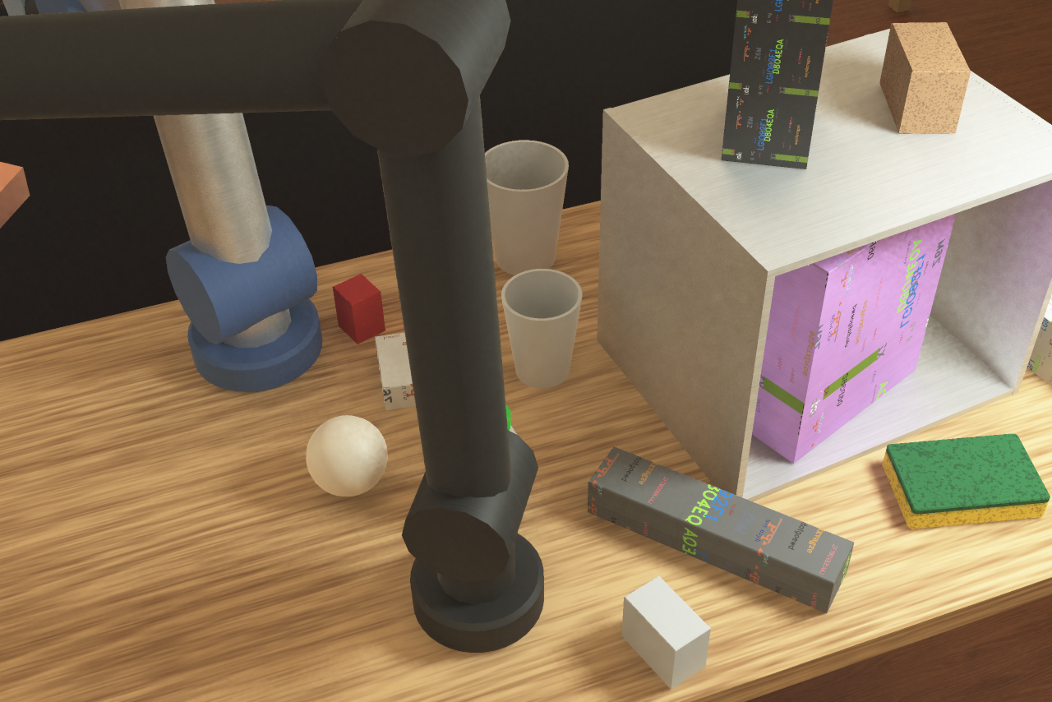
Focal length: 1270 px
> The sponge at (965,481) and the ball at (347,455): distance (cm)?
About 49.7 centimeters.
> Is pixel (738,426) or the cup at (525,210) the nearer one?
Pixel (738,426).
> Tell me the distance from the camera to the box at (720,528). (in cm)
About 97.5 centimeters.
